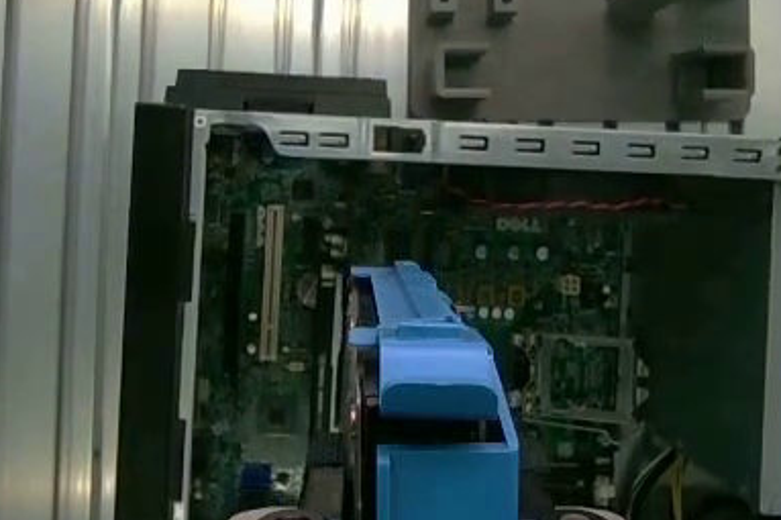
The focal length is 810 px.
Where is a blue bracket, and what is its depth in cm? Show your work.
Location: (445, 496)
Opposite edges: (378, 453), (516, 440)
Apparent size = √((516 − 378)² + (453 − 440)²) = 139 px
True size ≈ 2.1 cm
Distance from the camera = focal length × true size / apparent size = 810 × 2.1 / 139 = 12.2 cm
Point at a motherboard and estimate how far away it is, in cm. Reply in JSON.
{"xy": [531, 264], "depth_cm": 46.6}
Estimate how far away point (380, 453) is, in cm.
11.8
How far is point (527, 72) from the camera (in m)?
0.483
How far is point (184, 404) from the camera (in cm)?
30.7
